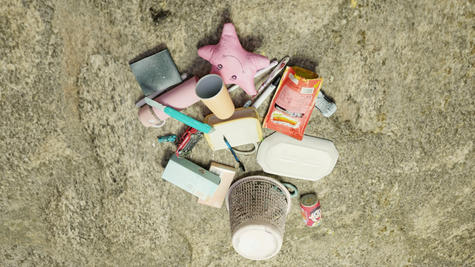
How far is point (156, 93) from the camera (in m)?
0.95
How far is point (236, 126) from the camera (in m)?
0.99
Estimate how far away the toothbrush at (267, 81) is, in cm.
94.9
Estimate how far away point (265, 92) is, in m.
0.97
